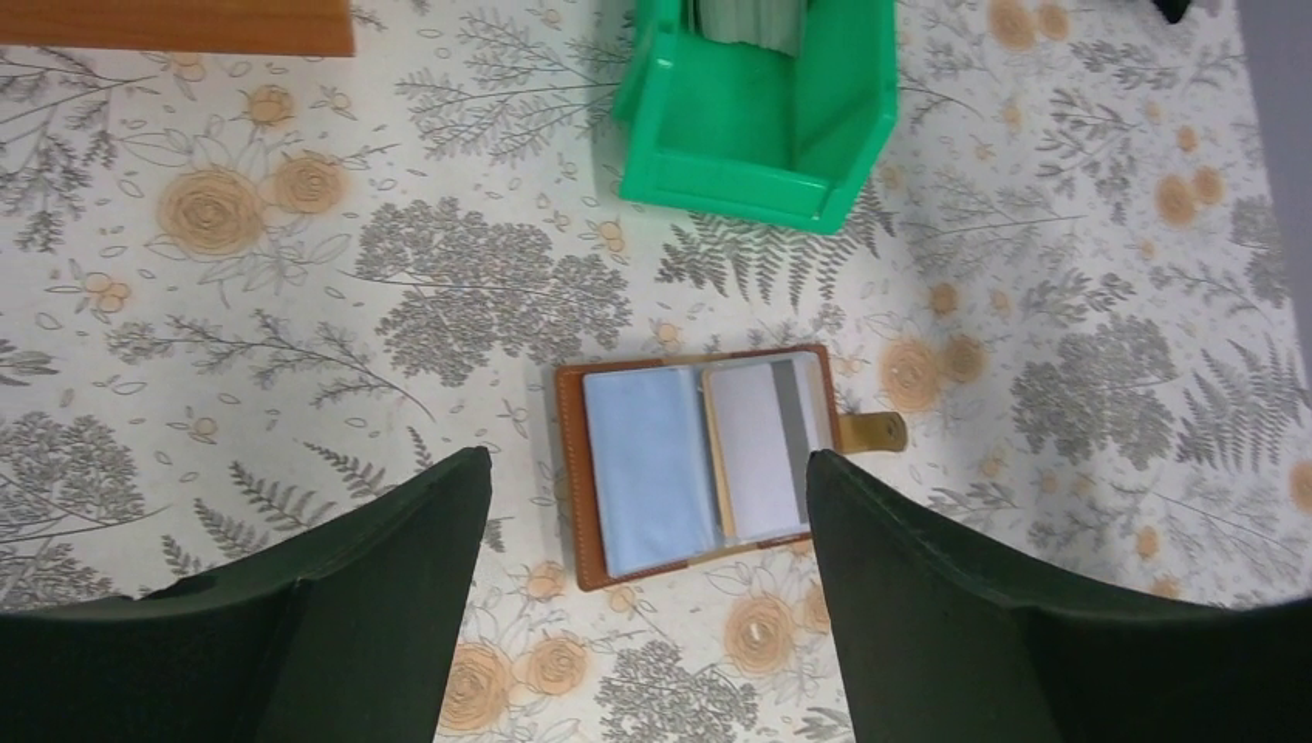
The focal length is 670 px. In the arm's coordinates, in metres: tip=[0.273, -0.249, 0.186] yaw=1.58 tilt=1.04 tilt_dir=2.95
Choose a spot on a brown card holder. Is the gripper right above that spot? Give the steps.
Brown card holder: pixel (876, 432)
Spot straight below the gripper: (533, 465)
Error right in the image ≈ 0.184 m
Error up in the image ≈ 0.018 m
Image right, in the arm's axes = (cos(yaw), sin(yaw)) = (cos(1.58), sin(1.58)) = (-0.009, 1.000)
Image up, in the arm's axes = (-sin(yaw), cos(yaw)) = (-1.000, -0.009)
Move = error right × image right + error up × image up = 0.184 × (-0.009, 1.000) + 0.018 × (-1.000, -0.009) = (-0.020, 0.184) m
Goal = tip + move = (0.273, -0.249) + (-0.020, 0.184) = (0.253, -0.065) m
Distance to move = √((-0.020)² + 0.184²) = 0.185 m
Lined up (within 0.02 m)? 0.185 ≥ 0.02, so no
